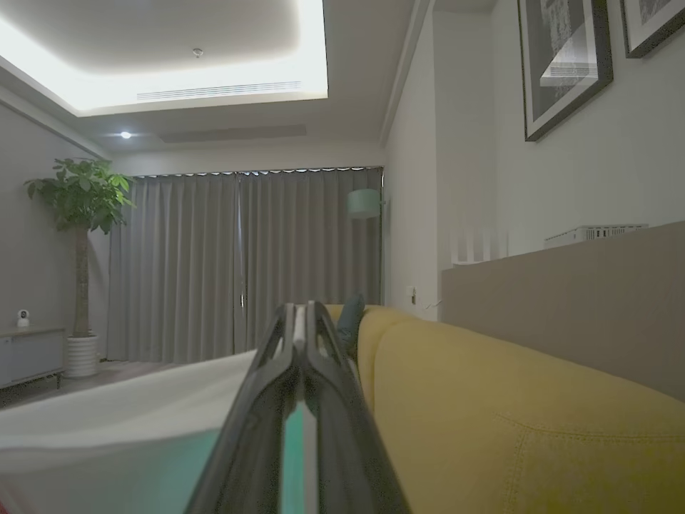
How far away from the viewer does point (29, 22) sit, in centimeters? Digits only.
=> 211.9
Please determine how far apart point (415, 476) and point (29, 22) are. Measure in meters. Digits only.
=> 3.303
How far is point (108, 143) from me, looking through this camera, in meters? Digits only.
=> 3.615
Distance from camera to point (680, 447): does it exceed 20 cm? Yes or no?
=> yes
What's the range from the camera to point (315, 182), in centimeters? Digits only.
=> 383.2
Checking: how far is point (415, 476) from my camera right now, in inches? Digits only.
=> 24.5
